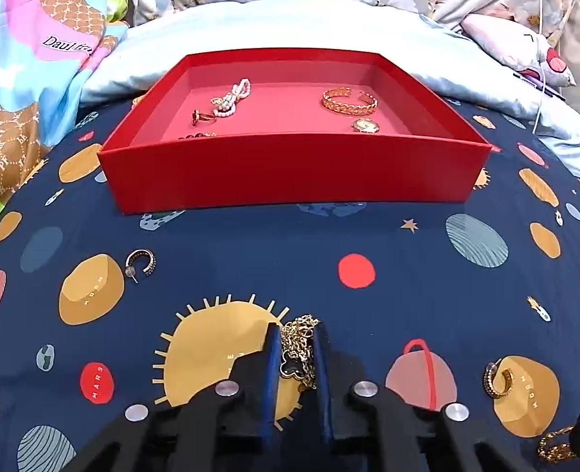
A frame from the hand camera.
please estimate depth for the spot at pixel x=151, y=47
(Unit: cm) 39.4 cm
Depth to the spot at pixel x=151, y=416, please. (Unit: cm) 6.1 cm
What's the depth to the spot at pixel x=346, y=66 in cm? 32.5 cm
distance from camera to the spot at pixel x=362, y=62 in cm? 32.3 cm
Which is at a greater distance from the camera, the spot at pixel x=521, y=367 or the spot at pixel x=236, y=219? the spot at pixel x=236, y=219
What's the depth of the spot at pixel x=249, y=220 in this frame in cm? 17.2 cm
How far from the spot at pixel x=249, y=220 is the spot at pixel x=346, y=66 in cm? 27.1 cm
